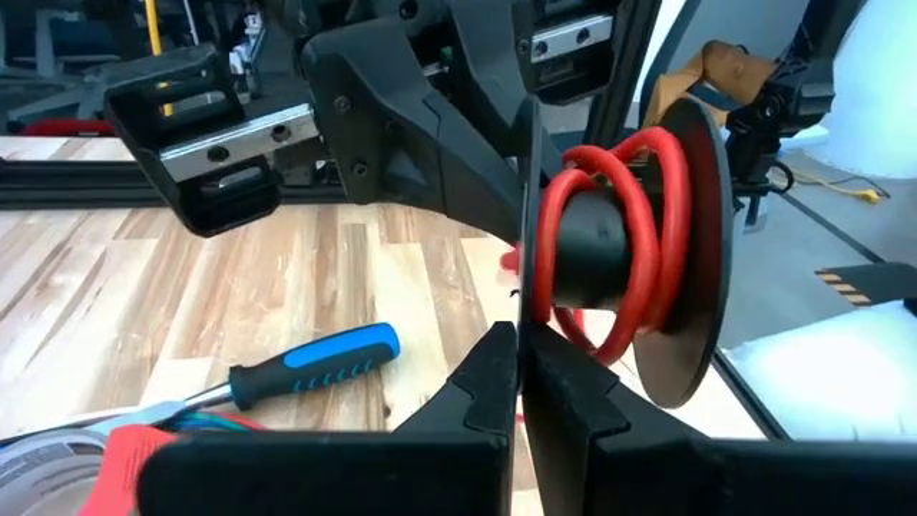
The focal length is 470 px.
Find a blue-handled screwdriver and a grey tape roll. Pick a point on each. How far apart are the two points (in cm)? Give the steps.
Blue-handled screwdriver: at (333, 359), depth: about 33.1 cm
Grey tape roll: at (52, 460), depth: about 25.2 cm
Difference across the image: about 13.8 cm
Depth difference = 33.1 - 25.2 = 7.9 cm
Total distance = sqrt(difference across the image^2 + depth difference^2) = sqrt(13.8^2 + 7.9^2) = 15.9 cm
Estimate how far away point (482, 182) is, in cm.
12.0
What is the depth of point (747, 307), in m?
1.654
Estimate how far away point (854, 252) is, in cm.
202.5
